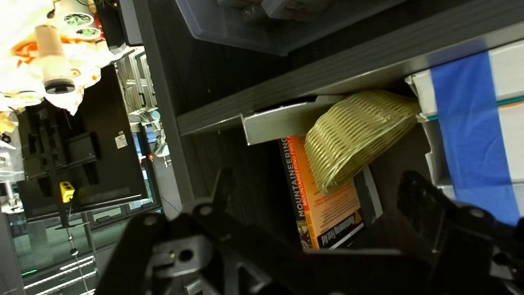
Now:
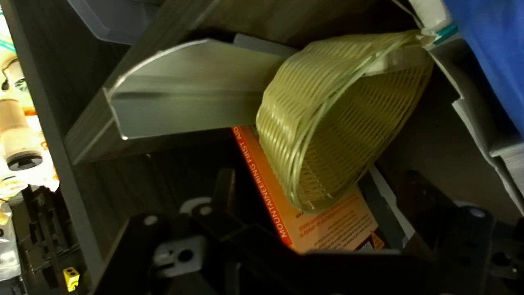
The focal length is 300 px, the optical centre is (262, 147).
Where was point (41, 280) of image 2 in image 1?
[36, 187]
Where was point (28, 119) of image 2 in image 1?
[64, 47]
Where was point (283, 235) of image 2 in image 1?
[304, 204]
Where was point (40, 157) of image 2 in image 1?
[73, 86]
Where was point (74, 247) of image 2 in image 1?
[73, 164]
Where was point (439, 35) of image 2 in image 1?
[428, 119]
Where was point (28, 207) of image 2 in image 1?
[29, 119]
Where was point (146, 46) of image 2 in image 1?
[264, 91]
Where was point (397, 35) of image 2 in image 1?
[405, 112]
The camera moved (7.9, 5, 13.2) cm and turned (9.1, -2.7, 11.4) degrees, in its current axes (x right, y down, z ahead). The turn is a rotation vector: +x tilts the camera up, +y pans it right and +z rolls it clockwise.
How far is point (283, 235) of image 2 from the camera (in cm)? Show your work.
Same point in image 1: (304, 204)
Lens distortion: small
Without the rotation = (304, 204) rotated by (-9.1, 2.7, -11.4) degrees = (336, 244)
Disparity in x = 336 − 283 = 53 px
Pixels from centre = 336 − 262 = 74 px
Depth = (focal length × move right − pixels from centre × move ahead) / disparity = (300 × 7.9 − 74 × 13.2) / 53 = (2370 − 976.8) / 53 = 1393.2 / 53 = 26.3 cm
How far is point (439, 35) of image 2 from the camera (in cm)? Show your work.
Same point in image 1: (428, 119)
Lens distortion: small
Without the rotation = (428, 119) rotated by (-9.1, 2.7, -11.4) degrees = (441, 132)
Disparity in y = 132 − 35 = 97 px
Pixels from centre = 132 − 147 = -15 px
Depth = (focal length × move down − pixels from centre × move ahead) / disparity = (300 × 5 − (-15) × 13.2) / 97 = (1500 − (-198)) / 97 = 1698 / 97 = 17.5 cm
